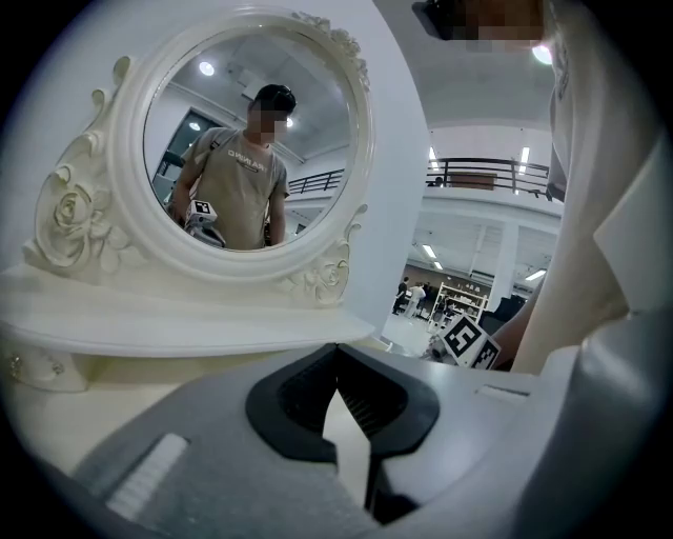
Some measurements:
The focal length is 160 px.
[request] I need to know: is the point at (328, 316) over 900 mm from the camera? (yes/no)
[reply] no
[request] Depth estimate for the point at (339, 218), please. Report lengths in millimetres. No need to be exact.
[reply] 385 mm
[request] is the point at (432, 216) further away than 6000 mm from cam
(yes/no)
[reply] no
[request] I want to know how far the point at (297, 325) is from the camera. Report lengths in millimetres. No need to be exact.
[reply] 288 mm
